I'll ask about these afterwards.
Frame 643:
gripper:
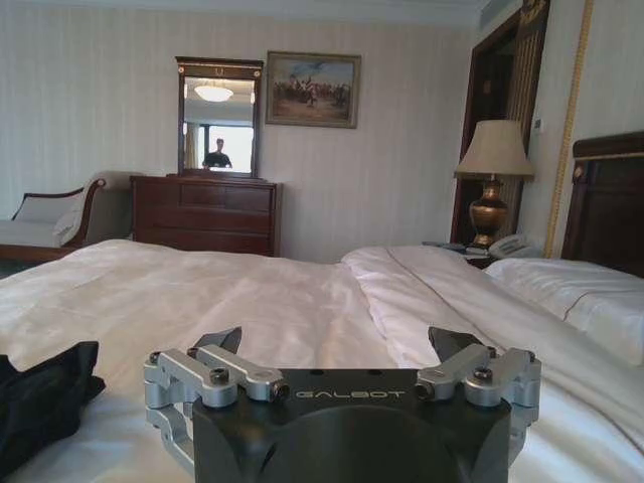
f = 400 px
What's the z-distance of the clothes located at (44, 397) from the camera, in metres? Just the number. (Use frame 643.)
0.5
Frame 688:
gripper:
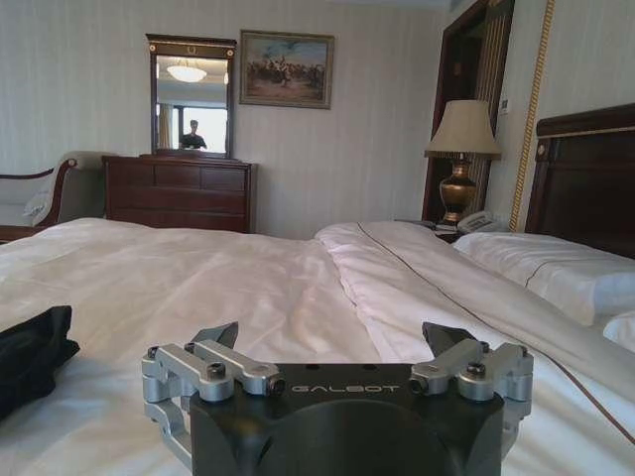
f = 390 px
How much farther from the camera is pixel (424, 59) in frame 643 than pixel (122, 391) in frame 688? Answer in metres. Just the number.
2.8
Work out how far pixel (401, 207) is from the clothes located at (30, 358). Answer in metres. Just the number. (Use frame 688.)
3.4
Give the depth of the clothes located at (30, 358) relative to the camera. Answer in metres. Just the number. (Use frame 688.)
0.5
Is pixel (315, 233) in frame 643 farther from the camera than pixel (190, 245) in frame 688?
Yes
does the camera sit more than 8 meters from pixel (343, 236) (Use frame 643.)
No
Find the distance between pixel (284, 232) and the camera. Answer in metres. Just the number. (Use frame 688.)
3.7
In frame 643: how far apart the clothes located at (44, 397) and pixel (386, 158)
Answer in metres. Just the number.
3.3
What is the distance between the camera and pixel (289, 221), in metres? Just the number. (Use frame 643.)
3.6
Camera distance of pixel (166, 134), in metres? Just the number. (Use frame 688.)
3.4
